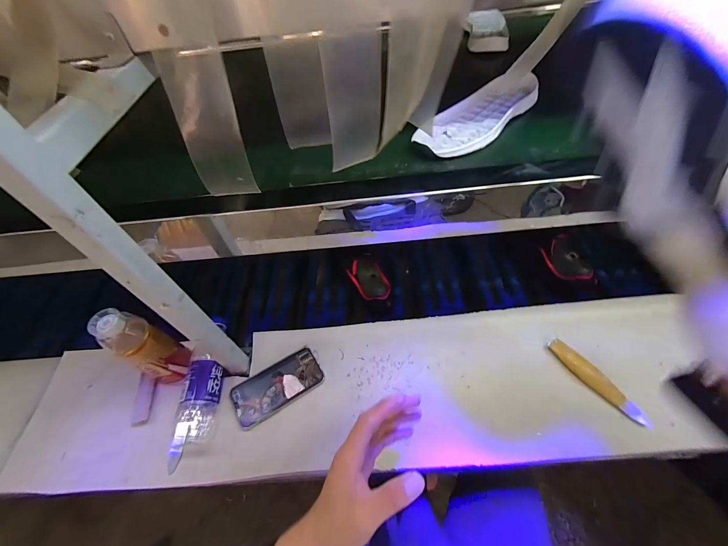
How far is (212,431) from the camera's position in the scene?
1.721ft

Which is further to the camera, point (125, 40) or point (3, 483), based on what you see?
point (3, 483)

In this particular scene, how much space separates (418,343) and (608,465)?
0.940m

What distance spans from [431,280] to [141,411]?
0.654 metres

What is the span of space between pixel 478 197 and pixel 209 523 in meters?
1.643

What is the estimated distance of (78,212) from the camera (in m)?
0.274

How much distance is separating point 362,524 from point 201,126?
1.213ft

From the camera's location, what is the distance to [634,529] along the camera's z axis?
0.920 metres

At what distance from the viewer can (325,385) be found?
1.841 feet

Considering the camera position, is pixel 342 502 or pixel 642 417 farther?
pixel 642 417

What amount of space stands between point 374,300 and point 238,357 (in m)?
0.293

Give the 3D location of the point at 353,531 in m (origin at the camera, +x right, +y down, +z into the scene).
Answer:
(-0.010, 0.240, 0.286)

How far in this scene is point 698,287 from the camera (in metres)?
0.236

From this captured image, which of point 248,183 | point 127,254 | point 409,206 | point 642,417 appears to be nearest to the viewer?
point 248,183

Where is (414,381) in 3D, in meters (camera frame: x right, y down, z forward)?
(0.092, 0.196, 0.556)

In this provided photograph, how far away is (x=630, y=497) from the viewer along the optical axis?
0.953 metres

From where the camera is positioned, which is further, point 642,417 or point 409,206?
point 409,206

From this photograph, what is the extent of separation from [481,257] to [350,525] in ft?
2.154

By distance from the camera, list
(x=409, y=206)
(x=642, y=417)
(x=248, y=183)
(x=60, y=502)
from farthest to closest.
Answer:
1. (x=60, y=502)
2. (x=409, y=206)
3. (x=642, y=417)
4. (x=248, y=183)

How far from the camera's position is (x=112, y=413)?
56.5cm

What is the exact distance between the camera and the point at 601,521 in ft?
3.111

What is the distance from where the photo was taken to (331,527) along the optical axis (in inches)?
11.27

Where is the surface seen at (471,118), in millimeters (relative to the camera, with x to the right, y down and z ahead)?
(176, -253, 503)
